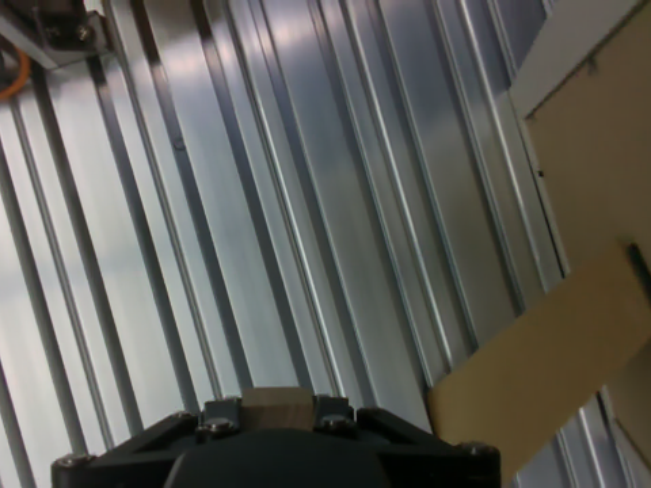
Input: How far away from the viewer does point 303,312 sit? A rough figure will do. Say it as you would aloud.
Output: Four hundred twenty-nine millimetres.
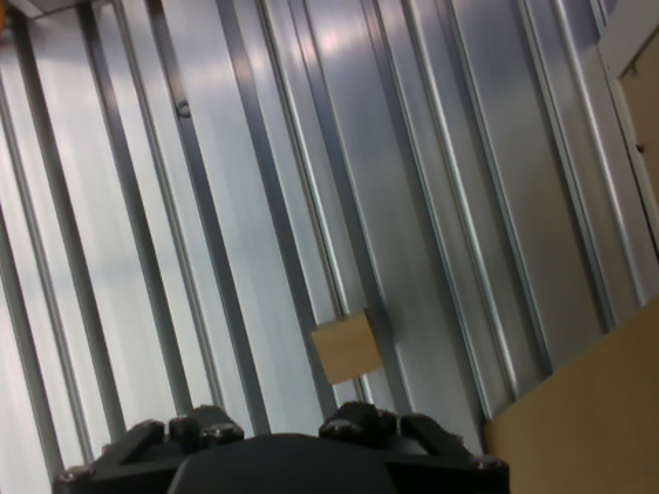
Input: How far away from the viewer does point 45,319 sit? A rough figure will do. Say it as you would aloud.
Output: Three hundred forty-seven millimetres.
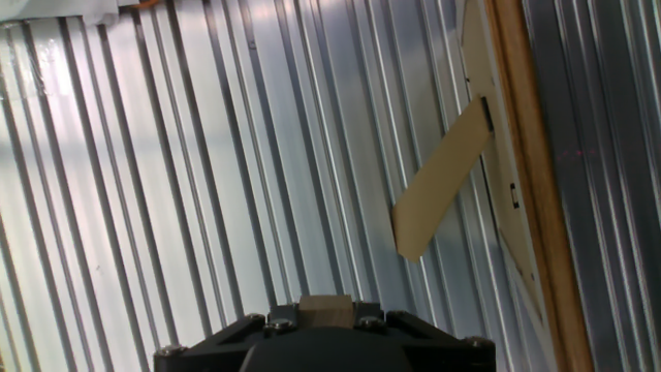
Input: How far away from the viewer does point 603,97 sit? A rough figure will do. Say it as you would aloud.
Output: Five hundred fifty-nine millimetres.
